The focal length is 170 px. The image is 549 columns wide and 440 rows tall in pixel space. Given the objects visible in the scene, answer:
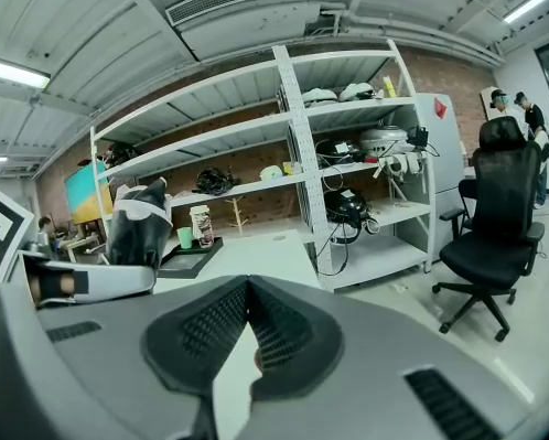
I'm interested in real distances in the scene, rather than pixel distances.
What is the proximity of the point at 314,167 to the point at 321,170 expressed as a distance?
0.050m

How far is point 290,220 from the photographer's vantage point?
164.9 cm

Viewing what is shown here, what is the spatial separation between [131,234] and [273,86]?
1624mm

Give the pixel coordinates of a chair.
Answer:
(491, 221)

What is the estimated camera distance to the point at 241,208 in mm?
1762

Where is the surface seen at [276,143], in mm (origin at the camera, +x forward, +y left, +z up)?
(1591, -29, 773)

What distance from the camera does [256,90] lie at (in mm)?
1220

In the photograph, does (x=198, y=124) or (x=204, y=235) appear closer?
(x=204, y=235)

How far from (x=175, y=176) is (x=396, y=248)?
2443mm

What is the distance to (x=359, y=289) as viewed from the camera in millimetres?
1353

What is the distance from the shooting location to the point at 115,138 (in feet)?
3.748

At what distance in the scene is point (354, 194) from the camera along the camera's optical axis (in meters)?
1.204

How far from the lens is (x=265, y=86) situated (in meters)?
1.184

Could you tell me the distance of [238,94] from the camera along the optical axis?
47.36 inches

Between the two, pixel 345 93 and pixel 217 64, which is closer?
pixel 345 93

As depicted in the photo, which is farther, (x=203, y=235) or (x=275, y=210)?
(x=275, y=210)

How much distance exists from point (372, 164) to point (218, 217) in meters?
1.539

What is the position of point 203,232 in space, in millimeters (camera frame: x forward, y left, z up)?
(693, 310, -59)
